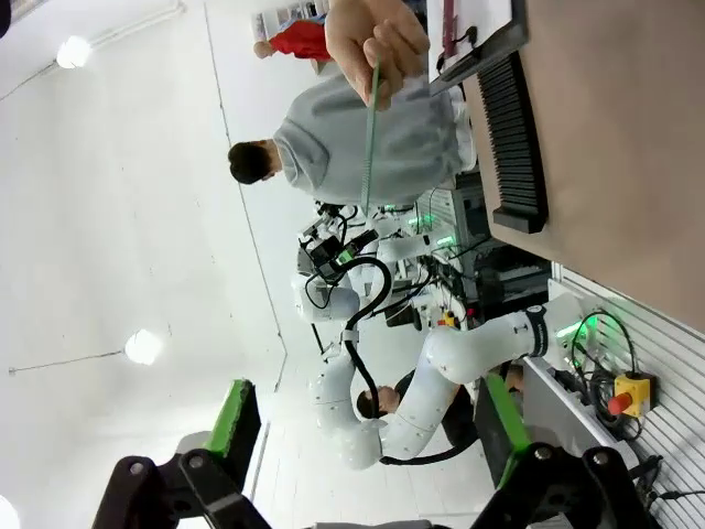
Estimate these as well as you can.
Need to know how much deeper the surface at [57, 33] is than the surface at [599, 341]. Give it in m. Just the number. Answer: 2.44
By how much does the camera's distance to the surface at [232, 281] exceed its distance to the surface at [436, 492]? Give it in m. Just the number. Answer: 2.22
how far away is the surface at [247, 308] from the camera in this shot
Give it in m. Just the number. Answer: 5.07
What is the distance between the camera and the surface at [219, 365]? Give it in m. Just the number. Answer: 5.30
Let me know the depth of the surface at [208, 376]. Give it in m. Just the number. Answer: 5.16
